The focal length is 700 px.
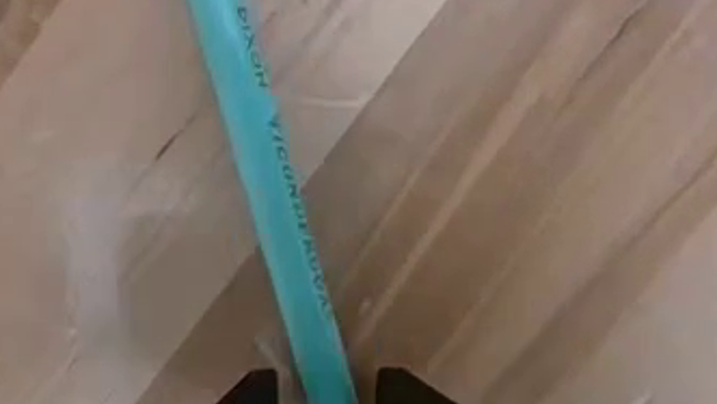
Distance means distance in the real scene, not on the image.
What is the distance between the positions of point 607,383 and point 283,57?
73 mm

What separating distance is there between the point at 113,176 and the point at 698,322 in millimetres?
96

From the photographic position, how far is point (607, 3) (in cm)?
11.2

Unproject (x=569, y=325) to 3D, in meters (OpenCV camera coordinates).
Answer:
(0.033, 0.020, 0.116)

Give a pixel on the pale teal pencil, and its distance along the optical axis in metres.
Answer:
(266, 126), 0.103 metres

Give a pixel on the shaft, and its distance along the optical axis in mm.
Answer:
(307, 329), 106 mm

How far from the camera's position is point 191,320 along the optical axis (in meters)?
0.11

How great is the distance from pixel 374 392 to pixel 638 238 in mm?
48

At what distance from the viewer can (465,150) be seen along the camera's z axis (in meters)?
0.11

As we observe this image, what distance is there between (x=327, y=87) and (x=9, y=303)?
0.192 ft

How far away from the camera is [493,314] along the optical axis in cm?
11.4

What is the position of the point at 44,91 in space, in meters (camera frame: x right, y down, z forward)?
(-0.046, -0.016, 0.099)

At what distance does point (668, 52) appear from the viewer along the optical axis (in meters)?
0.11

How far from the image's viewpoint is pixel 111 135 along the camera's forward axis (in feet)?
0.33

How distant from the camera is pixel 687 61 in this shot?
0.12 meters

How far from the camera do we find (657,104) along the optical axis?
0.12 metres
